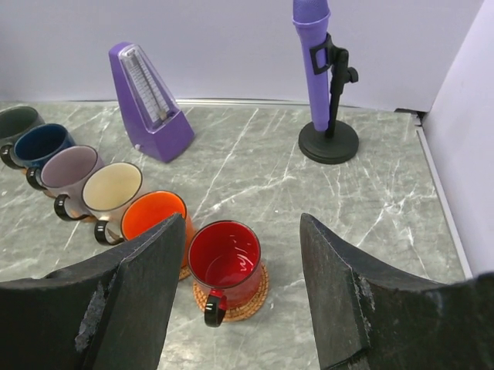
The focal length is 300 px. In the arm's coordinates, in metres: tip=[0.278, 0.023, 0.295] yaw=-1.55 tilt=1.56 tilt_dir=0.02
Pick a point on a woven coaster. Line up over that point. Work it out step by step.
Woven coaster: pixel (242, 312)
Where the gripper would land: (269, 346)
Gap right in the image ≈ -0.034 m
Gap up in the image ≈ 0.040 m
Image right, in the arm's axes = (cos(yaw), sin(yaw)) = (cos(-1.55), sin(-1.55)) = (0.021, -1.000)
Image up, in the arm's axes = (-sin(yaw), cos(yaw)) = (1.000, 0.021)
Move = gap right × image right + gap up × image up = -0.034 × (0.021, -1.000) + 0.040 × (1.000, 0.021) = (0.039, 0.035) m
Target = tip + move = (0.278, 0.023) + (0.039, 0.035) = (0.317, 0.058) m
Length of the move = √(0.039² + 0.035²) = 0.052 m
Lined up before the move (within 0.02 m)? 0.052 ≥ 0.02, so no
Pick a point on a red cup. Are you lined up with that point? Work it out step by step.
Red cup: pixel (225, 247)
Where the gripper would land: (269, 346)
Gap right in the image ≈ -0.057 m
Gap up in the image ≈ 0.118 m
Image right, in the arm's axes = (cos(yaw), sin(yaw)) = (cos(-1.55), sin(-1.55)) = (0.021, -1.000)
Image up, in the arm's axes = (-sin(yaw), cos(yaw)) = (1.000, 0.021)
Move = gap right × image right + gap up × image up = -0.057 × (0.021, -1.000) + 0.118 × (1.000, 0.021) = (0.117, 0.059) m
Target = tip + move = (0.278, 0.023) + (0.117, 0.059) = (0.395, 0.082) m
Length of the move = √(0.117² + 0.059²) = 0.131 m
Lined up (within 0.02 m)? 0.131 ≥ 0.02, so no
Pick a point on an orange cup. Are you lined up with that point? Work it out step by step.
Orange cup: pixel (155, 206)
Where the gripper would land: (269, 346)
Gap right in the image ≈ -0.155 m
Gap up in the image ≈ 0.166 m
Image right, in the arm's axes = (cos(yaw), sin(yaw)) = (cos(-1.55), sin(-1.55)) = (0.021, -1.000)
Image up, in the arm's axes = (-sin(yaw), cos(yaw)) = (1.000, 0.021)
Move = gap right × image right + gap up × image up = -0.155 × (0.021, -1.000) + 0.166 × (1.000, 0.021) = (0.163, 0.158) m
Target = tip + move = (0.278, 0.023) + (0.163, 0.158) = (0.441, 0.181) m
Length of the move = √(0.163² + 0.158²) = 0.227 m
Lined up (within 0.02 m)? 0.227 ≥ 0.02, so no
